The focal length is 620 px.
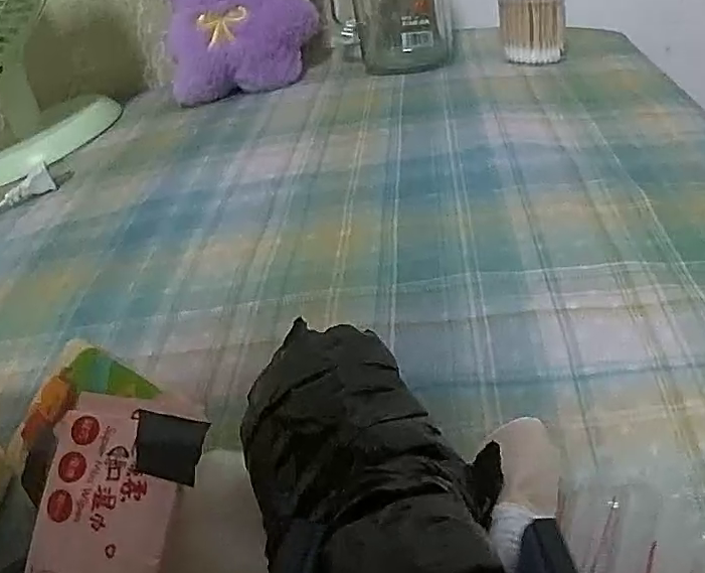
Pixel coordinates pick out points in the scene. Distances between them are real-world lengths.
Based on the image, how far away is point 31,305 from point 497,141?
282 mm

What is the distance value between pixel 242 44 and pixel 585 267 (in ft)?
1.250

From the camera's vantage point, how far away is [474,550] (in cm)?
8.3

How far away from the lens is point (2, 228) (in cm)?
42.9

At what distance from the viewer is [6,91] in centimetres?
52.7

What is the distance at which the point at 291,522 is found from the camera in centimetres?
11.4

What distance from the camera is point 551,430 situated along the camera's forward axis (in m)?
0.180

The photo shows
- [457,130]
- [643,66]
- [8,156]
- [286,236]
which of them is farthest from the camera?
[8,156]

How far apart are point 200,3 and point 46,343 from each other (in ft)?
1.142

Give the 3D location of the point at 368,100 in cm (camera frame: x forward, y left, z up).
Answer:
(45.7, -1.0, 14.2)

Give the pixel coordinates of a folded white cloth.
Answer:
(217, 493)

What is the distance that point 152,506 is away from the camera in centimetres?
13.8

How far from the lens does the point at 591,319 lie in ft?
0.712

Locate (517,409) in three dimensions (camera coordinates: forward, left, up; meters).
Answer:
(0.190, -0.053, -0.039)

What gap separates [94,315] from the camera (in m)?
0.290

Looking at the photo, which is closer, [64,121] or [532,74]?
[532,74]

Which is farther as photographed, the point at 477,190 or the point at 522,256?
the point at 477,190

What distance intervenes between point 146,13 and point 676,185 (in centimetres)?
55.1
